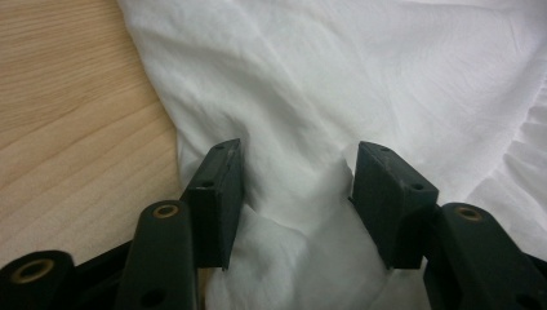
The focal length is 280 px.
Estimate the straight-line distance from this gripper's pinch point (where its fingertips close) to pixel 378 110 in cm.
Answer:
5.6

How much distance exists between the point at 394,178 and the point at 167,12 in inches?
4.36

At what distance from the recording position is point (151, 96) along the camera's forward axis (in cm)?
11.9

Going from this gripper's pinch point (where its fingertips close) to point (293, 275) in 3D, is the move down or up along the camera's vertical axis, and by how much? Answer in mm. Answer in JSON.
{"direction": "down", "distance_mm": 29}

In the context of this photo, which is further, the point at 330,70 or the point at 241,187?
the point at 330,70

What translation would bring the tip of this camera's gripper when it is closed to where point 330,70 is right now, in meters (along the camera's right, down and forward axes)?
(0.020, -0.051, 0.029)

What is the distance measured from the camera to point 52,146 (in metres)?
0.103

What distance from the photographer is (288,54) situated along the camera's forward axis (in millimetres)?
136

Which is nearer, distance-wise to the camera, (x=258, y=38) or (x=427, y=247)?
(x=427, y=247)

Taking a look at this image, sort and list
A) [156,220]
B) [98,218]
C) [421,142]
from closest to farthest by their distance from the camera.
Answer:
[156,220] → [98,218] → [421,142]

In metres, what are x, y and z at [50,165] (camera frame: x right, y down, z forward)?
(-0.080, 0.004, 0.100)

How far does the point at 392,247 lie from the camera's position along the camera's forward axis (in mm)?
76

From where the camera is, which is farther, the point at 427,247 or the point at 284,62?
the point at 284,62

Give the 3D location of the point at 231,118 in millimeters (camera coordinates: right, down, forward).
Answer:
(-16, -14, 104)

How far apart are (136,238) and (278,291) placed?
0.043 metres

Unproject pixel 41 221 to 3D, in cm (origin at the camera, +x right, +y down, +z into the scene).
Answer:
(-7.6, 2.2, 9.1)

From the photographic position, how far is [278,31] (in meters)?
0.144

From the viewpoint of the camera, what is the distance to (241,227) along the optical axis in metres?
0.092

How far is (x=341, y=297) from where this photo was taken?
0.082 meters

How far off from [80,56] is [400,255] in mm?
151

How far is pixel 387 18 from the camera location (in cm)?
17.9

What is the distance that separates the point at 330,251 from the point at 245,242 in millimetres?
27

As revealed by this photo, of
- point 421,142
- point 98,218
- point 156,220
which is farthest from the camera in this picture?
point 421,142

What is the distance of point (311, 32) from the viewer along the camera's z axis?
0.505ft

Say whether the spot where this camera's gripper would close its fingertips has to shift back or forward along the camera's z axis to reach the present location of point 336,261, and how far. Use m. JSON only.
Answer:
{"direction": "back", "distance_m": 0.027}

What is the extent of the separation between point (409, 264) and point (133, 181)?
99 mm

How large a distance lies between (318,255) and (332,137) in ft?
0.152
